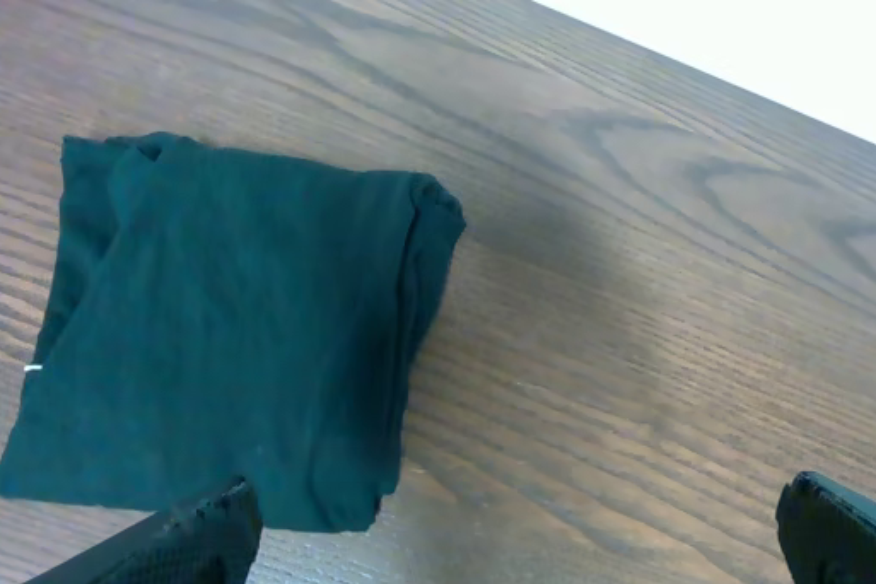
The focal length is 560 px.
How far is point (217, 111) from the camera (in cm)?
32.0
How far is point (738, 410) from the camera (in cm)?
32.8
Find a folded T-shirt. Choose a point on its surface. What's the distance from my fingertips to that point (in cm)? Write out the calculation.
Where the fingertips would meet: at (516, 504), depth ≈ 9.5 cm
Folded T-shirt: at (227, 323), depth ≈ 25.6 cm
Ahead = object depth - fingertip depth = 25.6 - 9.5 = 16.1 cm
Right of the fingertips ≈ -13.6 cm
Down from the fingertips ≈ -2.7 cm
Straight-line distance = √(ahead² + right² + down²) = √(16.1² + (-13.6)² + (-2.7)²) = 21.2 cm
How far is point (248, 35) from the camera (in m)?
0.34
